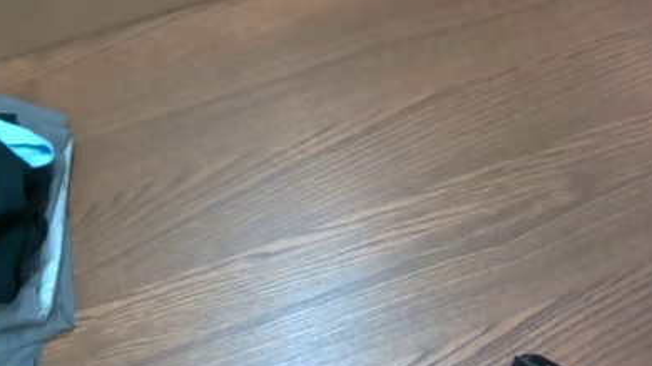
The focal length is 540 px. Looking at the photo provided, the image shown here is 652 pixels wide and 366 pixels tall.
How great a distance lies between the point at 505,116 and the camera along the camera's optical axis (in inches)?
28.34

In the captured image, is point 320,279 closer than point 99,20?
Yes

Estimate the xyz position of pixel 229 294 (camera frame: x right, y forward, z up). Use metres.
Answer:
(-0.103, 0.572, -0.119)

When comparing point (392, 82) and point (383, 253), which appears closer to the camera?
point (383, 253)

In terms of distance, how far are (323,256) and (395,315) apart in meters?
0.097

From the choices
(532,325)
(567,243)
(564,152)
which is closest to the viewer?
(532,325)

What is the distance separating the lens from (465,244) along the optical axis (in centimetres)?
63.0

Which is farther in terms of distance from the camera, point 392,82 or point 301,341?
point 392,82

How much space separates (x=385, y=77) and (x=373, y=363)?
0.363m

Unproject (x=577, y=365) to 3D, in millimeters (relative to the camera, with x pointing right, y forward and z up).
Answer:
(250, 583, -183)

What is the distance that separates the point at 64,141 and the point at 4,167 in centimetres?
14.8

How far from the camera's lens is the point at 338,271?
0.598 metres

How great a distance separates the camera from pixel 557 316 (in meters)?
0.604

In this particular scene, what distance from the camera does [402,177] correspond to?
661 mm

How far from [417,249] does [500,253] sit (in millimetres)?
92

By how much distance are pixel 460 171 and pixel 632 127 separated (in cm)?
23.4

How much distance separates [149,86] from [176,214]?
0.624ft

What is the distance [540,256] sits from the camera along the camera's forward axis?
63.4cm

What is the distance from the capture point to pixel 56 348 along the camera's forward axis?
20.62 inches

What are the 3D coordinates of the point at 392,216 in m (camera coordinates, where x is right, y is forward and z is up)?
(0.073, 0.637, -0.038)

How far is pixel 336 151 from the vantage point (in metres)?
0.669

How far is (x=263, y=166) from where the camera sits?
2.126 ft

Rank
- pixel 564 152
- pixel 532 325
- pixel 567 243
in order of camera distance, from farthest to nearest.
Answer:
pixel 564 152 → pixel 567 243 → pixel 532 325
